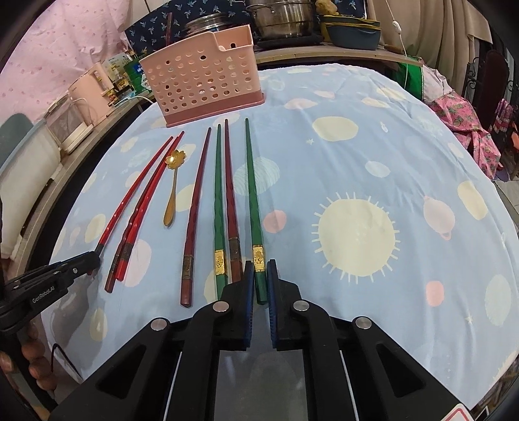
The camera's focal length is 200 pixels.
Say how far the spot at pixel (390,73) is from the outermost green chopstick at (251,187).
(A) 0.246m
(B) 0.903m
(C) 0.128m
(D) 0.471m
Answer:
(B) 0.903m
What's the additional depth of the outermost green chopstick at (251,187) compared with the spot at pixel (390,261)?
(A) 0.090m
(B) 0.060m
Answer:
(B) 0.060m
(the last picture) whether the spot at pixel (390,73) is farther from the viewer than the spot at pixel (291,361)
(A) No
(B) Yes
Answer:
(B) Yes
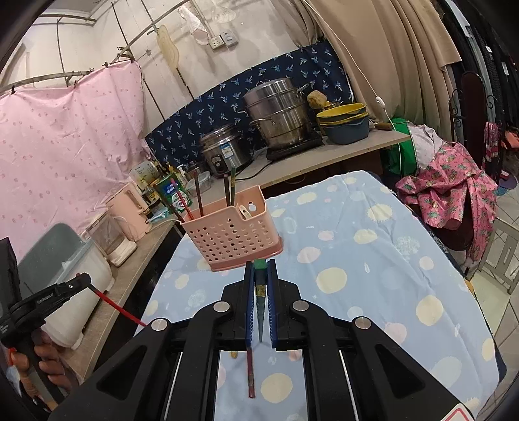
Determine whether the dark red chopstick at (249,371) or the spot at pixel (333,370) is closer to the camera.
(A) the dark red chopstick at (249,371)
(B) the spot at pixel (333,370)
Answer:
(B) the spot at pixel (333,370)
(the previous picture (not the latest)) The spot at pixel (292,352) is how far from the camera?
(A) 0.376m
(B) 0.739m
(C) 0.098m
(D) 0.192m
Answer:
(C) 0.098m
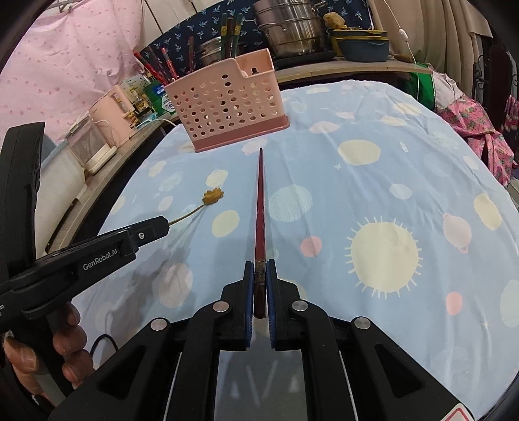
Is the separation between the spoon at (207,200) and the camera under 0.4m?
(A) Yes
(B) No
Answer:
(A) Yes
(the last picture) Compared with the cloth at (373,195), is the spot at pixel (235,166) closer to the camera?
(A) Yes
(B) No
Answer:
(B) No
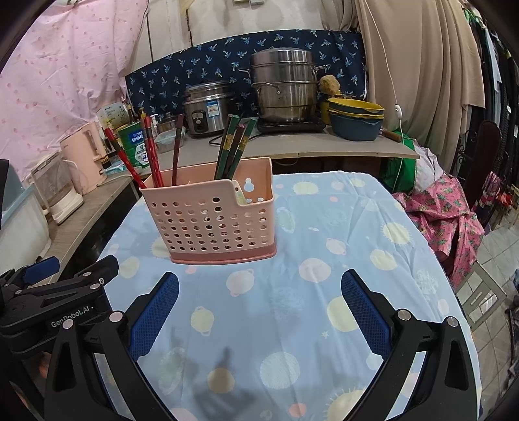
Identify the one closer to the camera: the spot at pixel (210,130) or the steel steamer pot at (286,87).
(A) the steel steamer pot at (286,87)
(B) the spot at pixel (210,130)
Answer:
(A) the steel steamer pot at (286,87)
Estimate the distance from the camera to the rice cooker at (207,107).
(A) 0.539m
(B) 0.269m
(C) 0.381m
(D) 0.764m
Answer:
(D) 0.764m
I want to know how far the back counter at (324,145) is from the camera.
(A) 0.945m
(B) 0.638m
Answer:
(B) 0.638m
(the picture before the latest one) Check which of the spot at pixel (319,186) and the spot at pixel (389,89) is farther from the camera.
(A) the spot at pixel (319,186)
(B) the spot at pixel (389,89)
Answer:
(B) the spot at pixel (389,89)
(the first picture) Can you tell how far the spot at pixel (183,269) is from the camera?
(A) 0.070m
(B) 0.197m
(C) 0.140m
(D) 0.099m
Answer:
(C) 0.140m
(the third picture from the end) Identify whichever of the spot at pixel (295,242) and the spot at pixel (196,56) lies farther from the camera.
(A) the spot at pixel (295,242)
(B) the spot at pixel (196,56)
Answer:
(B) the spot at pixel (196,56)
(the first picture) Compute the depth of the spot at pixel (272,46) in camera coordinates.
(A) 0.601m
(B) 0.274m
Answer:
(A) 0.601m
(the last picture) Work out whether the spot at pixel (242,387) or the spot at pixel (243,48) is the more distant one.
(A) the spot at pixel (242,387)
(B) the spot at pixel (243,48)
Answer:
(B) the spot at pixel (243,48)
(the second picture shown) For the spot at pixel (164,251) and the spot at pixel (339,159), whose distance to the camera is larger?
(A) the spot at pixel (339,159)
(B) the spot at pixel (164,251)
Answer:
(B) the spot at pixel (164,251)
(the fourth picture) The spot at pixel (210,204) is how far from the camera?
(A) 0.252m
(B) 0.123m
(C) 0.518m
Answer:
(A) 0.252m
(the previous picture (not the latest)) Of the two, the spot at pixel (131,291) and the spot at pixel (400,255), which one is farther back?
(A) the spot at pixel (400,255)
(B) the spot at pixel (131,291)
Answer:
(B) the spot at pixel (131,291)
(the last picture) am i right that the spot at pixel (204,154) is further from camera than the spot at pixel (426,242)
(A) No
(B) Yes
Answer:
(B) Yes
